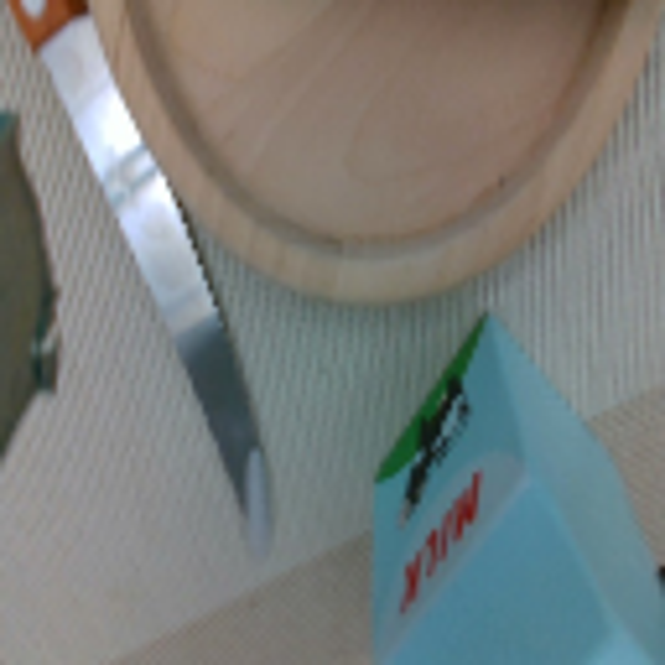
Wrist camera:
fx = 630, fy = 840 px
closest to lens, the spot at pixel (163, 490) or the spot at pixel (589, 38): the spot at pixel (589, 38)
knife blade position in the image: (179, 293)
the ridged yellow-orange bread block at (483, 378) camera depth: ridged yellow-orange bread block not found
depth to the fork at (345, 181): fork not visible
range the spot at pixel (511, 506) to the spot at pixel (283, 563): 88 millimetres
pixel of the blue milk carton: (506, 532)
